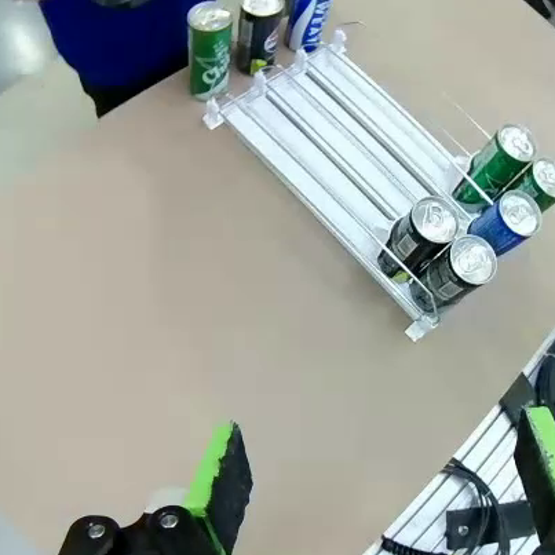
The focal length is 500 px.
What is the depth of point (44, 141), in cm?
139.8
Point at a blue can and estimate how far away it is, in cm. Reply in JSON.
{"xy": [507, 222], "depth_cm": 48.6}
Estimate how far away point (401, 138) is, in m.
0.651
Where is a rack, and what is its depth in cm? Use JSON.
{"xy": [342, 145], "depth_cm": 62.2}
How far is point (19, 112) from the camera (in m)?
1.405
